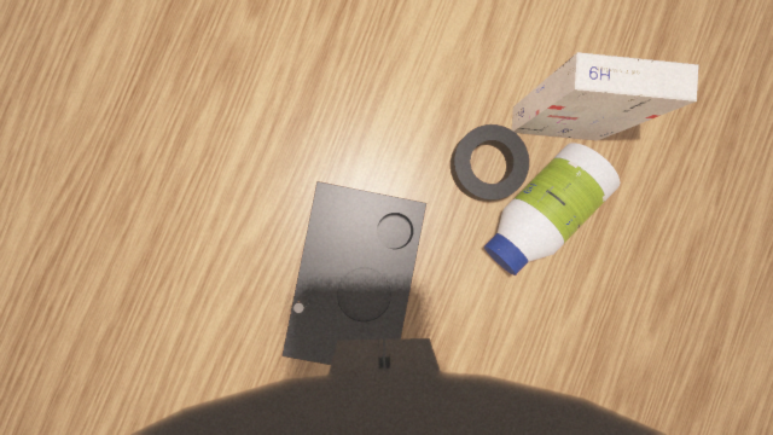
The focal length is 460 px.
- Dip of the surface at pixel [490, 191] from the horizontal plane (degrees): 1
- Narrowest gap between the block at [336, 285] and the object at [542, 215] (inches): 2
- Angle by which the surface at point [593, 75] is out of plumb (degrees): 90
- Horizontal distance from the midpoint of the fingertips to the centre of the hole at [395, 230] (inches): 2
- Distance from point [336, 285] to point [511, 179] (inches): 6
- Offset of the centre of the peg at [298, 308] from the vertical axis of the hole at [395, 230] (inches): 3
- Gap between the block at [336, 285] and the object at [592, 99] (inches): 4
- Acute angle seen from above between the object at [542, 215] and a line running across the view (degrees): 45
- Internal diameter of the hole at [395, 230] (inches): 1
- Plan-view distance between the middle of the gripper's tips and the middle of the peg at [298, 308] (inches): 2
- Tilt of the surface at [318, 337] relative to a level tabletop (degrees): 0
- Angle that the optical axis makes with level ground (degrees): 87
